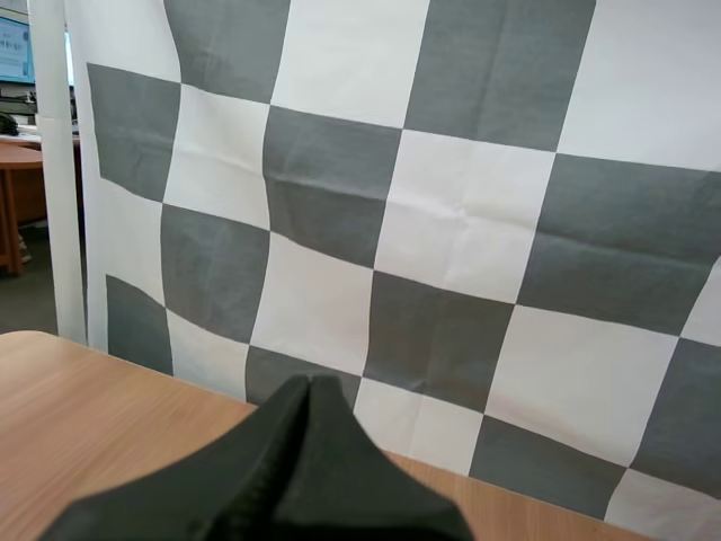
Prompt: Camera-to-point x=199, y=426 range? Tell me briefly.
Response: 54.0 centimetres from the camera.

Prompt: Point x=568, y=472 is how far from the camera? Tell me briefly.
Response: Somewhere near 49.4 centimetres.

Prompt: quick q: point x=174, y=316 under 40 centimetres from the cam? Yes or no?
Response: No.

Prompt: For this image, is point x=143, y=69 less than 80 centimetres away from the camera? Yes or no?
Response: Yes.

